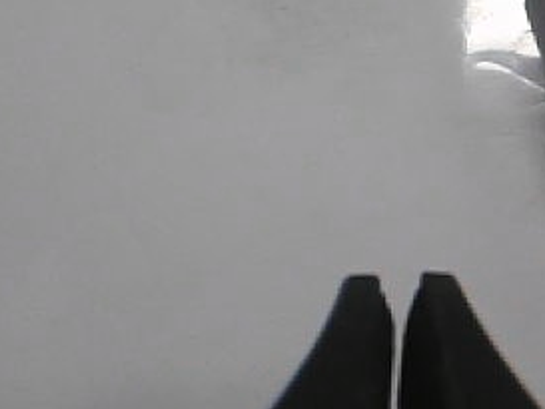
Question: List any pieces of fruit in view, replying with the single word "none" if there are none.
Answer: None

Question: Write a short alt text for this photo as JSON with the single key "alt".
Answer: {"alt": "Two dark gripper fingers over a mostly empty grey surface, with a bright shiny patch in the top right corner"}

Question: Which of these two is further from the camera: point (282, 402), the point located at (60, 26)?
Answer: point located at (60, 26)

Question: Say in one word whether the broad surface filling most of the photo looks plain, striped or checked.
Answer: Plain

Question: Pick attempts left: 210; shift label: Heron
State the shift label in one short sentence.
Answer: The shift label is Heron.

